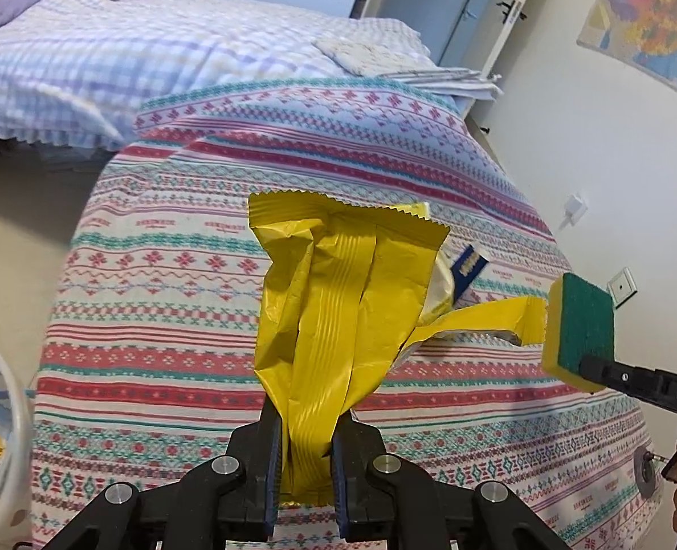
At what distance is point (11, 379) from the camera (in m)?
0.167

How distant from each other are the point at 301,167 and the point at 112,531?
17.10 inches

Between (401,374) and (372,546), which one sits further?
(401,374)

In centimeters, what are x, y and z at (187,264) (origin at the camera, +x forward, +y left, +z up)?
(28.5, 13.1, 1.1)

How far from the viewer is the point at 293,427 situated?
9.5 cm

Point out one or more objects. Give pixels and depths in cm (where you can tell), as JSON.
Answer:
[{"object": "crumpled yellow wrapper", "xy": [341, 300], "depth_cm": 10.3}, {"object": "patterned bedspread", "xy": [182, 288], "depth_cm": 26.7}, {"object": "checked purple quilt", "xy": [90, 66], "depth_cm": 40.5}, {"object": "map", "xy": [672, 26]}]

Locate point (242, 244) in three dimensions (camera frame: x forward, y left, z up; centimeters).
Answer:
(32.1, 9.0, 3.0)

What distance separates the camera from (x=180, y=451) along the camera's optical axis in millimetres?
185

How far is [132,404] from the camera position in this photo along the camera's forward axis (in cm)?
19.2

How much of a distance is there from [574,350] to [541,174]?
132.7cm

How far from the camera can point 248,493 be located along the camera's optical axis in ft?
0.212

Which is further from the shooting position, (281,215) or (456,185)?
(456,185)

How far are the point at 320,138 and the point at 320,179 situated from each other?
0.172ft

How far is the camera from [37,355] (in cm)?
43.8

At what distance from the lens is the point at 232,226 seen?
332 millimetres

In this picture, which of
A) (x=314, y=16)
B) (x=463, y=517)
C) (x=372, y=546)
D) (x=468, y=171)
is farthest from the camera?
(x=314, y=16)

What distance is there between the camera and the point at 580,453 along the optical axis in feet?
0.936

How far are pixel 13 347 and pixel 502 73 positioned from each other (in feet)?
8.196
